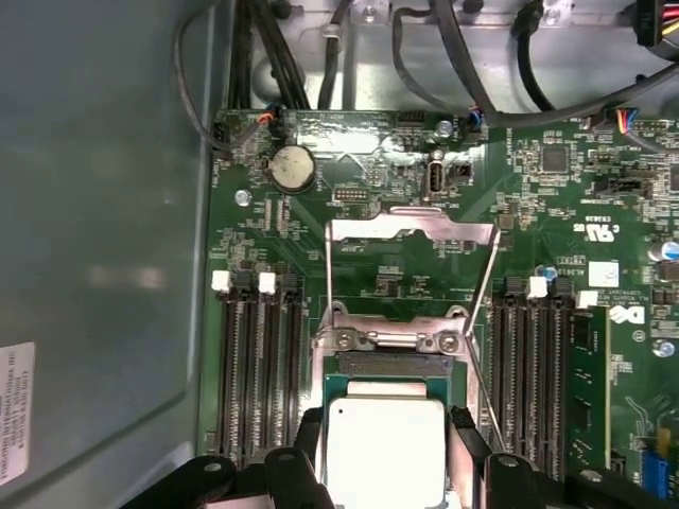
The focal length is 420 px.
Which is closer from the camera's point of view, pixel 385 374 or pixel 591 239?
pixel 385 374

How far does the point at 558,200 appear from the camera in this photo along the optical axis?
0.637 feet

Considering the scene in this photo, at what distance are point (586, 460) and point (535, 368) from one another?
4.0 centimetres

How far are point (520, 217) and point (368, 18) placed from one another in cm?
12.7

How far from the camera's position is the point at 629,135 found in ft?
0.581

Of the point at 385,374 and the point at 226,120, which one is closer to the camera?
the point at 385,374

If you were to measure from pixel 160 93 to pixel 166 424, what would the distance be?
12.8 cm

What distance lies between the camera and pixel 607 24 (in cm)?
21.2

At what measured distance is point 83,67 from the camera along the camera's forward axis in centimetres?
11.2

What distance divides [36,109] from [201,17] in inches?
4.46

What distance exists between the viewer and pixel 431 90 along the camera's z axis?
215 mm

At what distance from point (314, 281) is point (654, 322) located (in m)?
0.156

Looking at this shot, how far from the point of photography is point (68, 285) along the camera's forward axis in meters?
0.109

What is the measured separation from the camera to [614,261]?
0.191 meters

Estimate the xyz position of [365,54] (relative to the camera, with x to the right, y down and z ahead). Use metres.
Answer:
(0.015, -0.108, 0.218)

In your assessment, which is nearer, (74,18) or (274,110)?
(74,18)

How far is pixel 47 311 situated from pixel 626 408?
0.226 meters

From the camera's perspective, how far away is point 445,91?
21.4 cm

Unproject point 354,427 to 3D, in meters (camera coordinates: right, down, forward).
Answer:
(0.006, 0.059, 0.148)

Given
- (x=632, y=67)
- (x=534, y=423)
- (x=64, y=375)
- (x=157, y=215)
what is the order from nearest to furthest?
(x=64, y=375) < (x=157, y=215) < (x=534, y=423) < (x=632, y=67)

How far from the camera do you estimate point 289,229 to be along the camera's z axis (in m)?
0.199

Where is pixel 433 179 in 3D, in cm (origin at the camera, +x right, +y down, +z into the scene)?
(4.3, -3.7, 18.8)

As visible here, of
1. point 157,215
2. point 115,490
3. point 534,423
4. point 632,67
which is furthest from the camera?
point 632,67
